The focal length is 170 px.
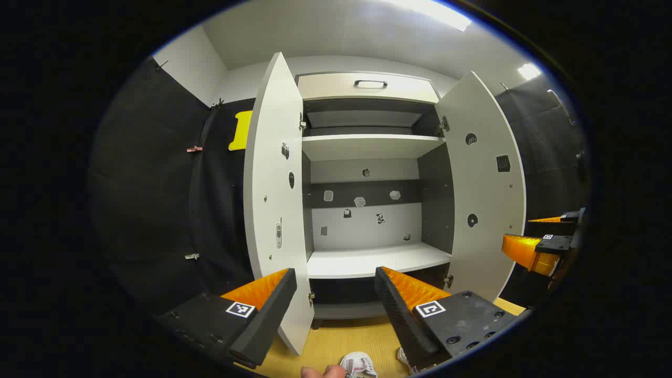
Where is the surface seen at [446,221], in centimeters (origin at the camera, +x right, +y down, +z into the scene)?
(39.7, 12.8, 49.4)

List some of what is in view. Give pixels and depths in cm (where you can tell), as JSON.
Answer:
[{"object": "dark handle", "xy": [358, 81], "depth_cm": 48.3}, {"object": "white shoe", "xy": [358, 363]}, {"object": "wooden floor", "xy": [336, 342]}, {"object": "shoe cabinet", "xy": [367, 173], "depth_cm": 74.1}]

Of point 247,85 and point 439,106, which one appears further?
point 247,85

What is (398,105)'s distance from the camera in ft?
1.739

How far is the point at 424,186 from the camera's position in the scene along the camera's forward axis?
0.674 m

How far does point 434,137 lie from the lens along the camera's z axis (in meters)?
0.496

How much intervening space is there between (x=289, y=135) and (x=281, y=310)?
1.177 ft

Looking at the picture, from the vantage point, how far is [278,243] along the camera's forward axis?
0.843ft

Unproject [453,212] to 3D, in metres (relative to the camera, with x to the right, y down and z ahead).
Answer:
(0.391, 0.085, 0.448)

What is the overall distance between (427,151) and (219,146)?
1187mm

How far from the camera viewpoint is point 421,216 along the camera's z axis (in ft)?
2.313

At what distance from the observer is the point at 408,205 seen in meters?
0.724

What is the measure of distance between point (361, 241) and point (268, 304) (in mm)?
680

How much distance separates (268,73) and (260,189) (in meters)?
0.235

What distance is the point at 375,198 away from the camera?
0.731m

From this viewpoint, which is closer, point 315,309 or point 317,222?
point 315,309

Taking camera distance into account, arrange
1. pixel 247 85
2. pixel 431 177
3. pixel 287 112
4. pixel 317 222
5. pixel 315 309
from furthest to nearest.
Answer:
1. pixel 247 85
2. pixel 317 222
3. pixel 431 177
4. pixel 315 309
5. pixel 287 112

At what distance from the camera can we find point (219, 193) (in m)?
0.825
